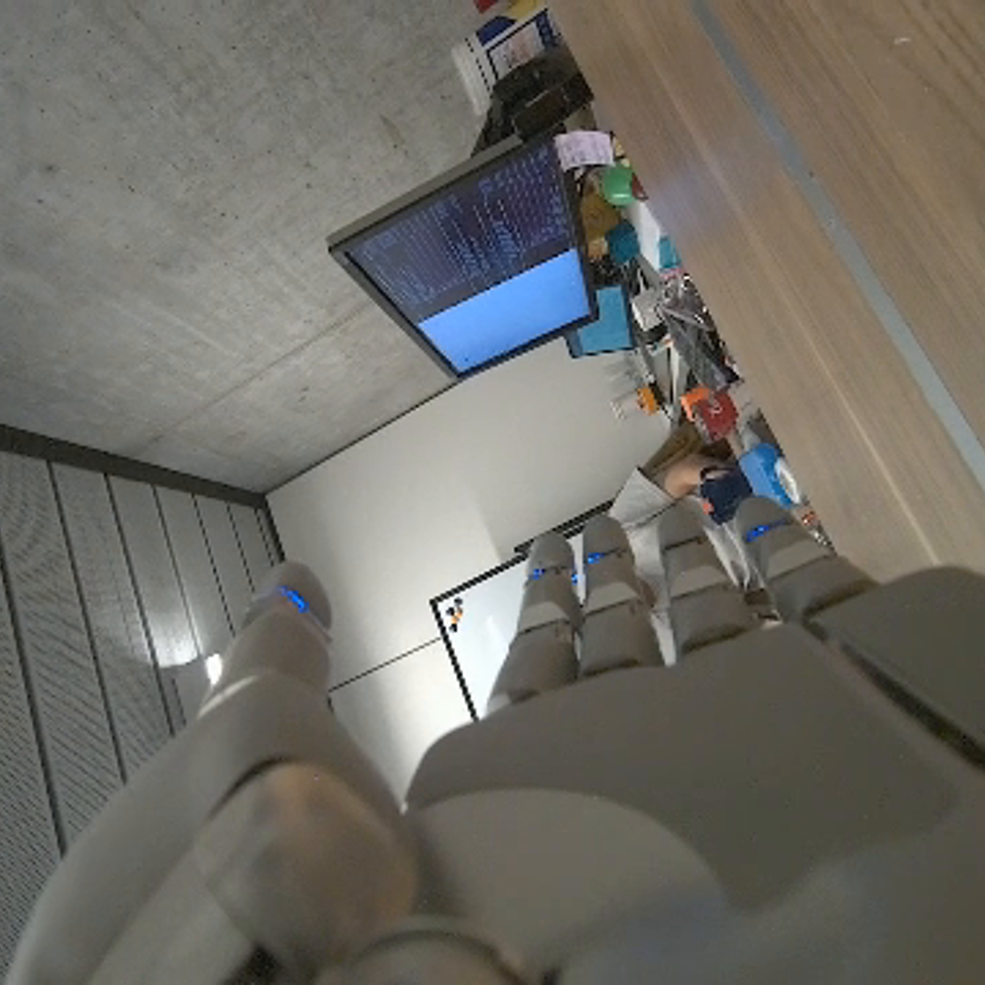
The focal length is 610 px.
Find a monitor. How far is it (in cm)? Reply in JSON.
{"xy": [466, 258], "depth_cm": 103.6}
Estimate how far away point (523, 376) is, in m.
2.532
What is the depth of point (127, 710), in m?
1.681
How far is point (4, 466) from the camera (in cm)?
164.3
